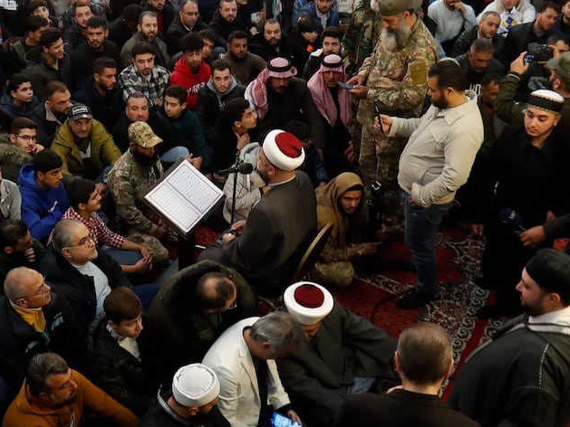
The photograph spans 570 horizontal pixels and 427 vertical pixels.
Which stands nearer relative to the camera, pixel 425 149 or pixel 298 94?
pixel 425 149

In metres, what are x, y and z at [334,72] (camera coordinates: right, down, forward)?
(0.30, -0.92, 4.71)

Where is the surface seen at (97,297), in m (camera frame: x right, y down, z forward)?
(-0.85, 0.38, 3.18)

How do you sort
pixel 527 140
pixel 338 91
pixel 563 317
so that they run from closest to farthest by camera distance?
pixel 563 317 < pixel 527 140 < pixel 338 91

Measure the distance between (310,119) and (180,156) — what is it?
33.7 inches

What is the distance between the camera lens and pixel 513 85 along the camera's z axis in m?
4.81

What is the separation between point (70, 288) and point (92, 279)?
12 cm

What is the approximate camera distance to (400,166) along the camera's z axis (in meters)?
3.99

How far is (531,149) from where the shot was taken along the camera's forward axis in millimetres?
4007

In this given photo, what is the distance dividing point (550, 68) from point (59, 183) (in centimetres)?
288

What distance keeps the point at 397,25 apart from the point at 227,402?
2.41m

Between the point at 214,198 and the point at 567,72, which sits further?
the point at 567,72

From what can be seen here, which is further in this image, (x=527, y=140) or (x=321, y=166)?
(x=321, y=166)

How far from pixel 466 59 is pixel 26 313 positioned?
11.6 feet

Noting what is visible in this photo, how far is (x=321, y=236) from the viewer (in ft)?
12.1

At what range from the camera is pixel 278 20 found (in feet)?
18.7

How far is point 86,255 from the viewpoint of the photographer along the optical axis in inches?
119

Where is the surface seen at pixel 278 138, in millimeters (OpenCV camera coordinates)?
(-41, -350, 3332)

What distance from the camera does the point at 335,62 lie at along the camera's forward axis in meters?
4.69

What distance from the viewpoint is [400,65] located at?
422 cm

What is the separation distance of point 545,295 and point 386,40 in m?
2.04

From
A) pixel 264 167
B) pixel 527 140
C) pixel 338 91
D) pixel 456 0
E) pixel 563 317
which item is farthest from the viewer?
pixel 456 0

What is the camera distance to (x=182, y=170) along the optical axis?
3.57m
